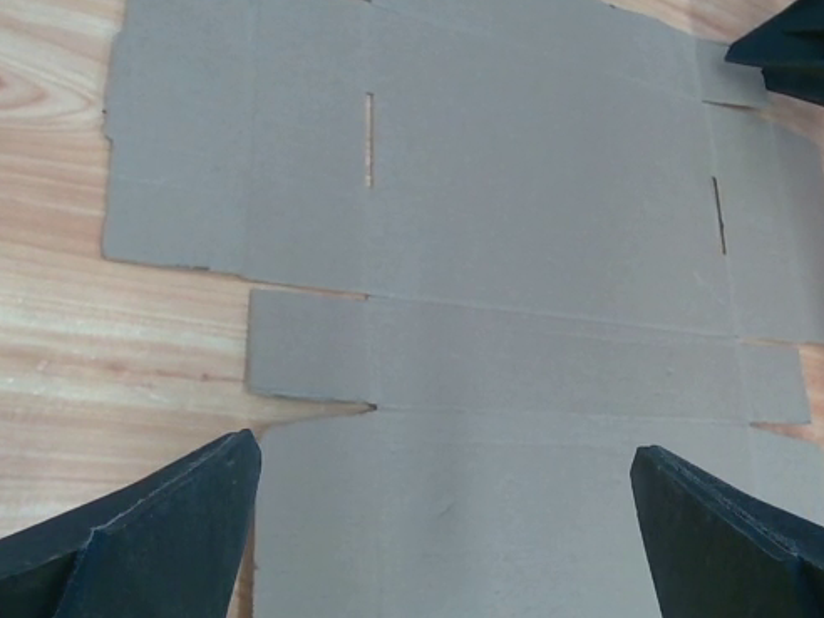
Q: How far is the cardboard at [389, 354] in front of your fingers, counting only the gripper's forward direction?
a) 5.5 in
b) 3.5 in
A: a
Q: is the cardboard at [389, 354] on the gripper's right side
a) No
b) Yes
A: a
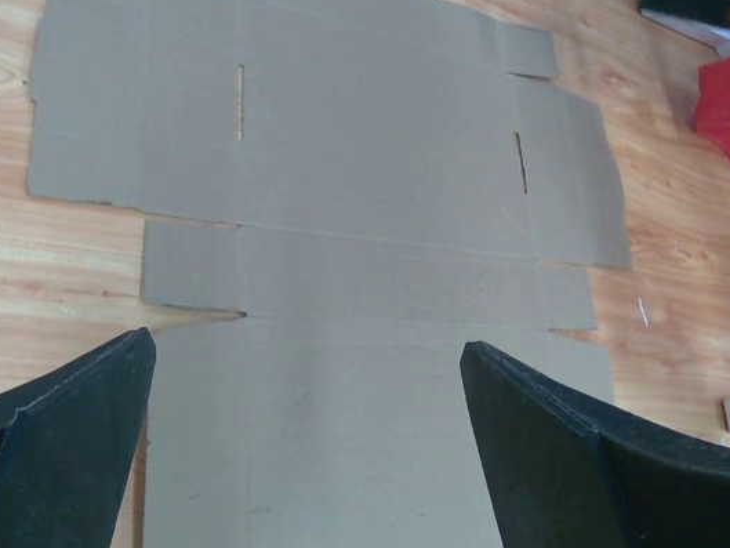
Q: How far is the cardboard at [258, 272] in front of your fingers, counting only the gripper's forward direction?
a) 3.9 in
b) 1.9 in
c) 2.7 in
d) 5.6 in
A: d
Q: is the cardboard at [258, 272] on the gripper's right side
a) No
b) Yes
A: a
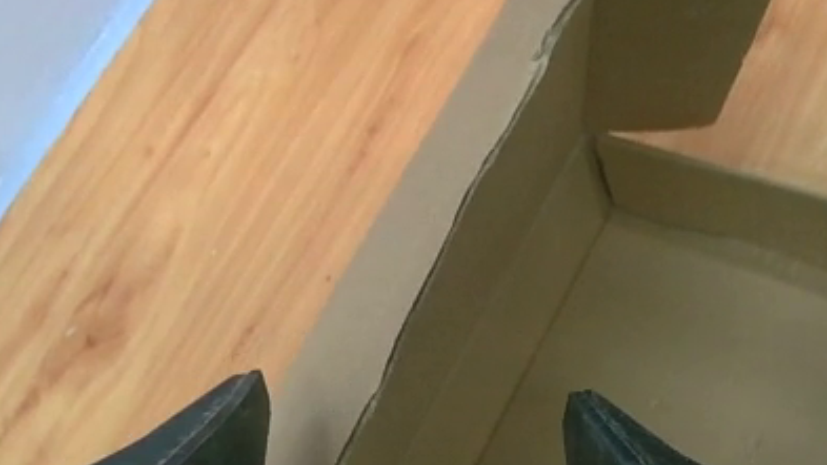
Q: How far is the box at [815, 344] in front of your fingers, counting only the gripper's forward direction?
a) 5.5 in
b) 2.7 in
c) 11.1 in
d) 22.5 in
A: a
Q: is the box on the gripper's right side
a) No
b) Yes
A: b
